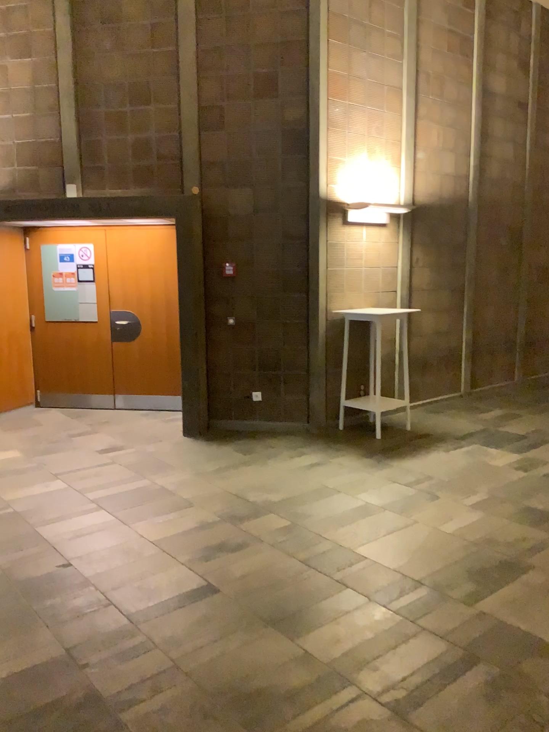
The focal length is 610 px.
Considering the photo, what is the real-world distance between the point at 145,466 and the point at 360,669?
285cm

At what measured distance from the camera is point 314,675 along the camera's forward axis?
2.32 metres

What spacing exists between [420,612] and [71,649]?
1510 millimetres

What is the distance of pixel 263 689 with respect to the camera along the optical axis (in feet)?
7.37

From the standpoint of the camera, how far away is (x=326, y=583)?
3008 mm

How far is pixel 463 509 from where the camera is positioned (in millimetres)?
3912

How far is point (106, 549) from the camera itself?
3.38m

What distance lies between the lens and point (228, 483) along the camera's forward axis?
4.44 meters

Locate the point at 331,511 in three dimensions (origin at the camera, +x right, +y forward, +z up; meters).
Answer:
(0.37, 3.90, -0.99)

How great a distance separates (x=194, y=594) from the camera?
291 cm

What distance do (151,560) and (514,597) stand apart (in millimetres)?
1826

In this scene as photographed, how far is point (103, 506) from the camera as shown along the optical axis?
4.00 m

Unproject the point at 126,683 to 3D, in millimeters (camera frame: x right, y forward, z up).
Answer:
(-553, 2279, -1219)

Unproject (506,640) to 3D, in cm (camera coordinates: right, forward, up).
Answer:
(97, 253, -118)

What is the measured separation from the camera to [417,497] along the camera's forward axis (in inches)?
163
